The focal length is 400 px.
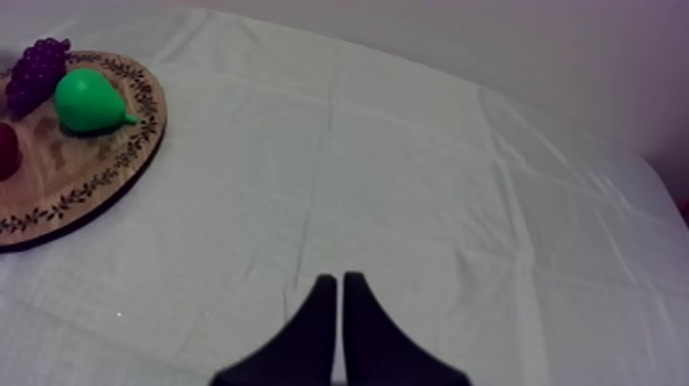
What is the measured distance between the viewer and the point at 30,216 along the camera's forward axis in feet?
0.839

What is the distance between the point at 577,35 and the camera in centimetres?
53.7

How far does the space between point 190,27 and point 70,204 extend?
370 mm

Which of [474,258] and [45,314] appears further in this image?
[474,258]

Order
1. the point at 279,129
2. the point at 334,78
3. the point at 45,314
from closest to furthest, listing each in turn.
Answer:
the point at 45,314 < the point at 279,129 < the point at 334,78

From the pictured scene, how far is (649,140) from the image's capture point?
2.084 feet

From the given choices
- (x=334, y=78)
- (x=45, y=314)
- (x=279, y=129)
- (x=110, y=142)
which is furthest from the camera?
(x=334, y=78)

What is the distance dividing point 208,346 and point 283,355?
0.210 meters

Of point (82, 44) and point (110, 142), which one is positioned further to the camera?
point (82, 44)

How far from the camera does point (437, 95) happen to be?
22.03 inches

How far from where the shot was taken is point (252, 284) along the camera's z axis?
0.285 metres

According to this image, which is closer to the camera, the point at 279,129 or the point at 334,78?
the point at 279,129

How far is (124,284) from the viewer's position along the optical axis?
25.4 cm

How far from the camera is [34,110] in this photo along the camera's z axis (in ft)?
1.111

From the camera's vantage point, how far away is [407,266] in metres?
0.333

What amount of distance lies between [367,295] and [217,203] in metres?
0.266

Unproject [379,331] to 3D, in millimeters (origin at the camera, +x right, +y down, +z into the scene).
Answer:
(5, 28, 77)

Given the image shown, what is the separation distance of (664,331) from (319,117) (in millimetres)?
482

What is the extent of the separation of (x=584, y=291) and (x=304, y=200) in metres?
0.302

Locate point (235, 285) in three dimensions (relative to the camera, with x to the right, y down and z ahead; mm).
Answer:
(-89, 68, 281)

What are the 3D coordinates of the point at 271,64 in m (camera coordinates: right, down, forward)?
(-0.114, -0.176, 0.510)

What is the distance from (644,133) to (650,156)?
63 millimetres

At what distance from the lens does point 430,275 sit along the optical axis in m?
0.332
